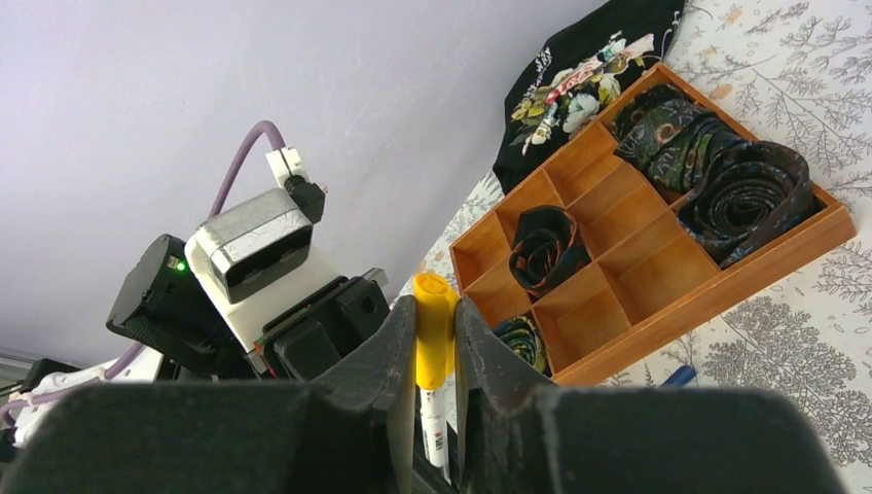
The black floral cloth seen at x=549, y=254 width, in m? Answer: Roughly 0.091 m.
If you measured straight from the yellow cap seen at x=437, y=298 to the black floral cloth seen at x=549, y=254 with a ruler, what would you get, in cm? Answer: Roughly 37.0 cm.
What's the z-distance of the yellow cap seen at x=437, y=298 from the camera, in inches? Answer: Roughly 5.5 in.
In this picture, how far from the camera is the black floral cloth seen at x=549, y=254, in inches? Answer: Roughly 19.2 in.
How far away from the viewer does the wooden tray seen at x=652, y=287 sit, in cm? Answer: Roughly 43.6 cm.
